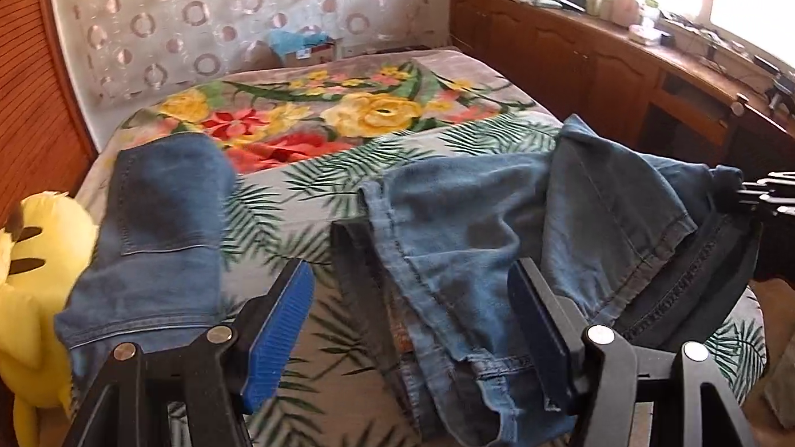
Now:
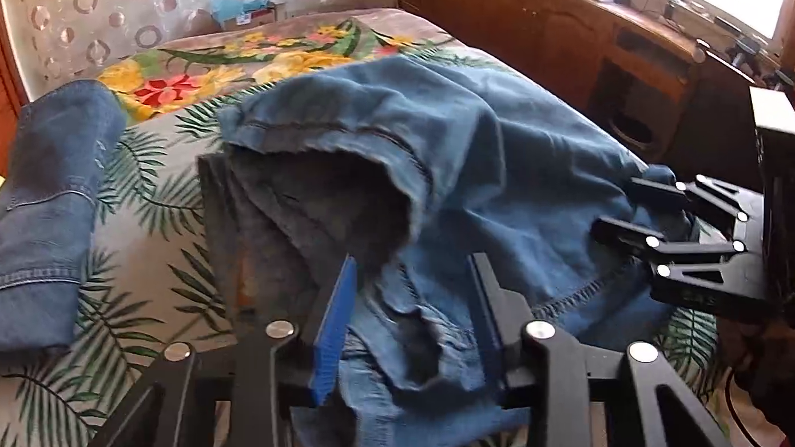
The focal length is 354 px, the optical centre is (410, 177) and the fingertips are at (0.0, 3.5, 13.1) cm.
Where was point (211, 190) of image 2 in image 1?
[343, 249]
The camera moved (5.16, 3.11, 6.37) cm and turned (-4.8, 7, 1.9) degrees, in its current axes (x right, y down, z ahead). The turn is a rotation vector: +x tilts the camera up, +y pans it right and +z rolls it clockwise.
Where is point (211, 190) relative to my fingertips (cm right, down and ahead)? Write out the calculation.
Same point in image 1: (343, 249)
Lens distortion: too large to triangulate
Depth ≈ 20.9 cm
Right of the camera ≈ -13.2 cm
Down from the camera ≈ 0.9 cm
Offset = (right, down, depth) − fingertips = (-13.2, 0.9, 20.9) − (0.0, 3.5, 13.1) = (-13.2, -2.6, 7.8) cm
Between the fingers? no
